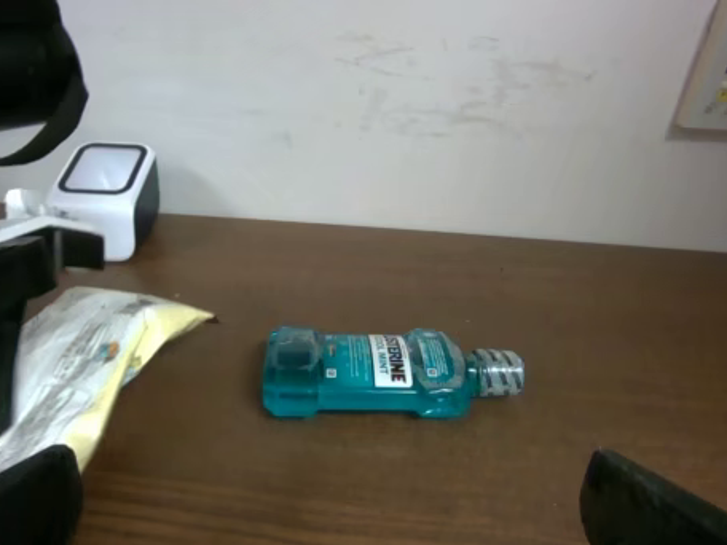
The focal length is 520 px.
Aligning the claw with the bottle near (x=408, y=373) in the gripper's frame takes 2.0 in to the right and 4.7 in down.
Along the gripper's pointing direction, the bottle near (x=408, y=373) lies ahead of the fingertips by 8.2 in.
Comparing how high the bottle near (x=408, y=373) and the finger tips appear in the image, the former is higher.
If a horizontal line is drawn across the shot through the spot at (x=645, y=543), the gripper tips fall above it.
